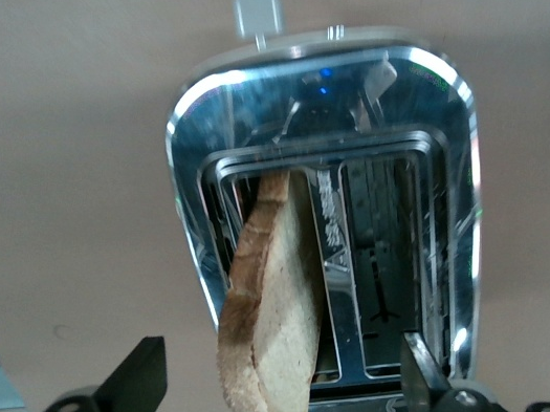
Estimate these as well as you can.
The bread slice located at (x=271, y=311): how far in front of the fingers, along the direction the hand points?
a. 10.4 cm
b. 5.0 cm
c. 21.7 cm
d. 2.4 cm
d.
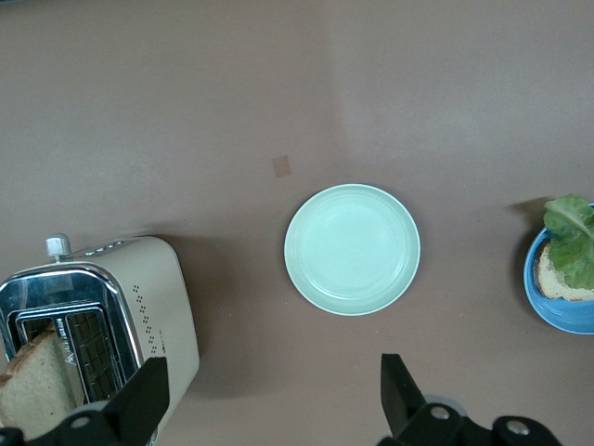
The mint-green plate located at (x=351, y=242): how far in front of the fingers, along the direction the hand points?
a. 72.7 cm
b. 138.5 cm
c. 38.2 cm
c.
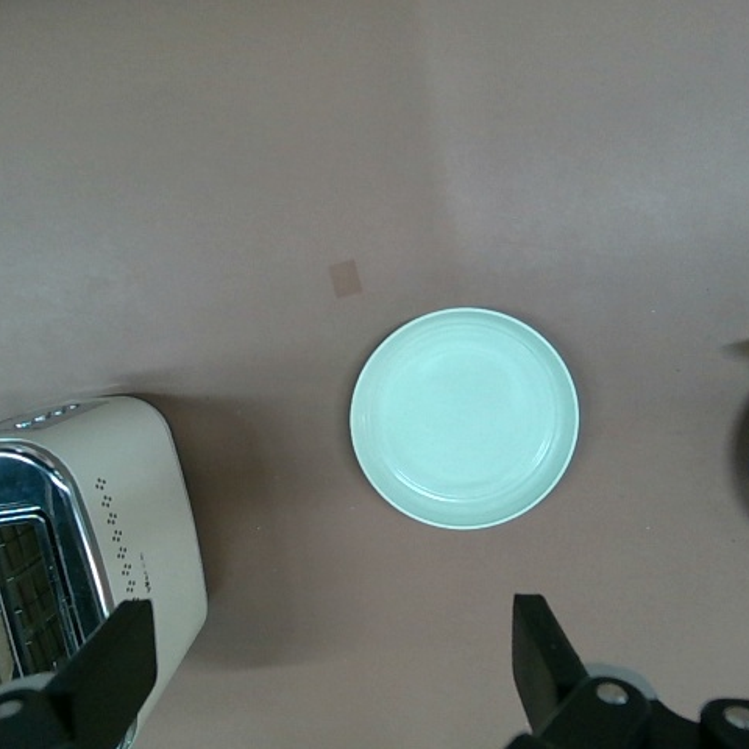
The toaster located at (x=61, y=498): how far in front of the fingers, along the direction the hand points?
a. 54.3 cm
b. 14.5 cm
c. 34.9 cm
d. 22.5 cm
d.
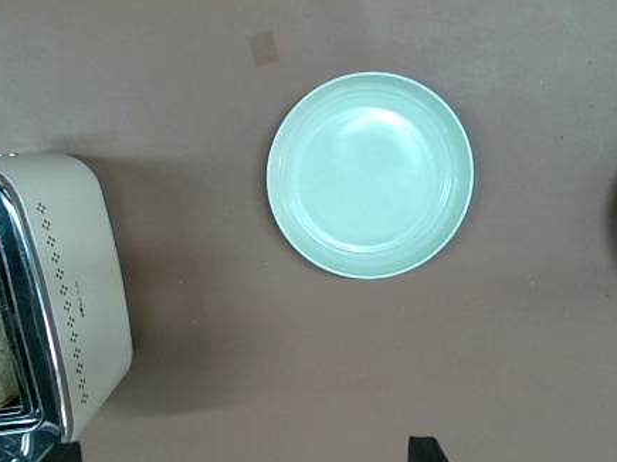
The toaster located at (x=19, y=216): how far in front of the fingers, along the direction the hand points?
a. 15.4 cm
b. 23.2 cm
b.
